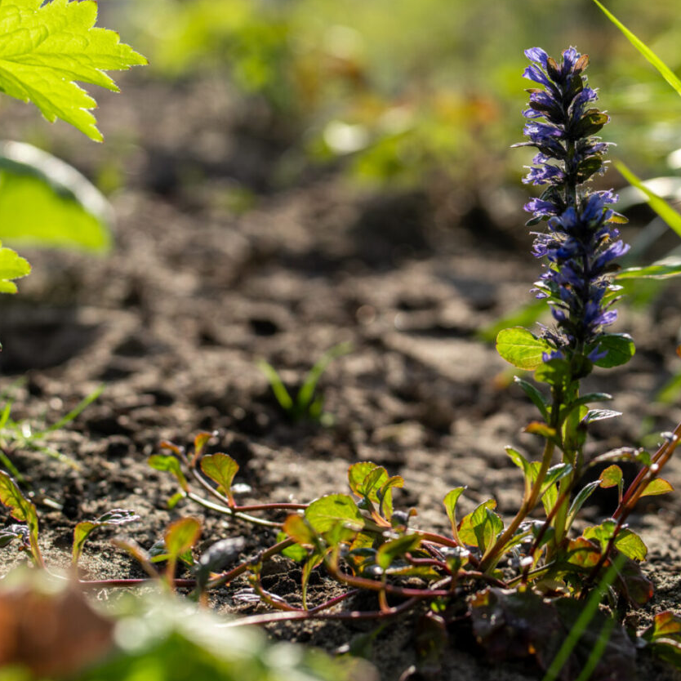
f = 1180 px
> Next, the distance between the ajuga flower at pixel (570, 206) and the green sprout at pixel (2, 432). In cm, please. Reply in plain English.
19.8 centimeters or so.
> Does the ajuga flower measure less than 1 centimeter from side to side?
no
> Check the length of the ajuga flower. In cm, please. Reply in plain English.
It measures roughly 7.1 centimeters.
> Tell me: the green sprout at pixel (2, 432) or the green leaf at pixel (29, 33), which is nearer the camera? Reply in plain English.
Looks like the green leaf.
